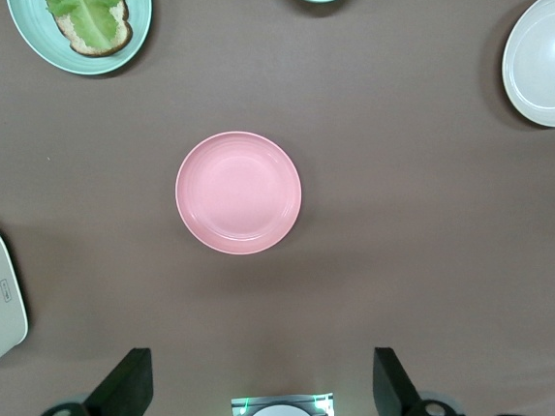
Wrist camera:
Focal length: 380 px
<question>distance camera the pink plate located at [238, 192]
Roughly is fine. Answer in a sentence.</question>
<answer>I'd say 61 cm.</answer>
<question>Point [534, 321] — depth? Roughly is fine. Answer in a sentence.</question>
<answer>It's about 67 cm away.</answer>
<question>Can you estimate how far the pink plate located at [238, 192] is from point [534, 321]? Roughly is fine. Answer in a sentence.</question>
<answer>They're about 58 cm apart.</answer>
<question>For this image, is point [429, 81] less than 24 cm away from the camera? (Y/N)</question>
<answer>N</answer>
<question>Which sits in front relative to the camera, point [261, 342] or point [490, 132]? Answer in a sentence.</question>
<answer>I'd say point [490, 132].</answer>
